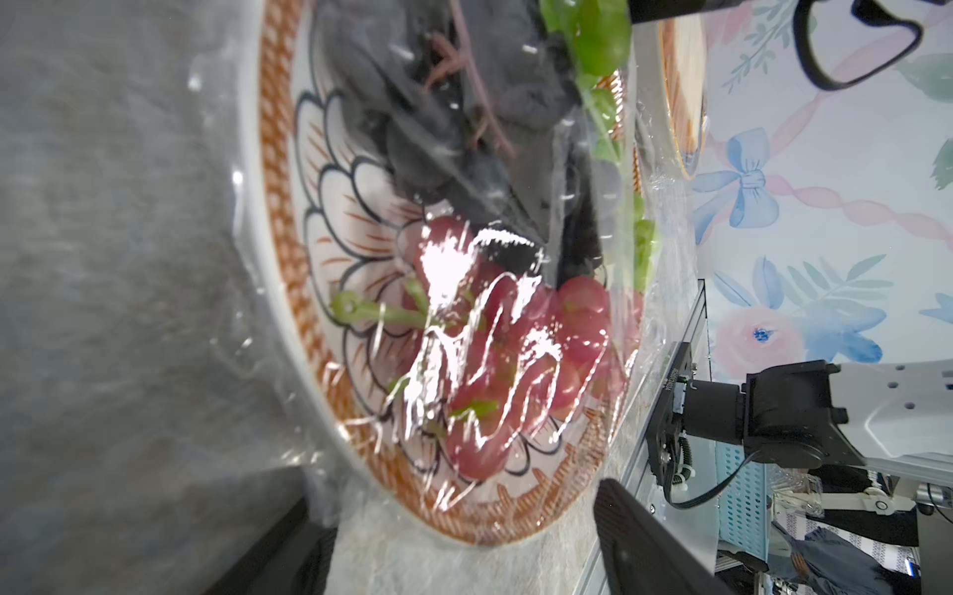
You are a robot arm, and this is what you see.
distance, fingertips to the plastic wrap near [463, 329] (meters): 0.04
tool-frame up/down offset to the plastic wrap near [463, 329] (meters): up 0.04
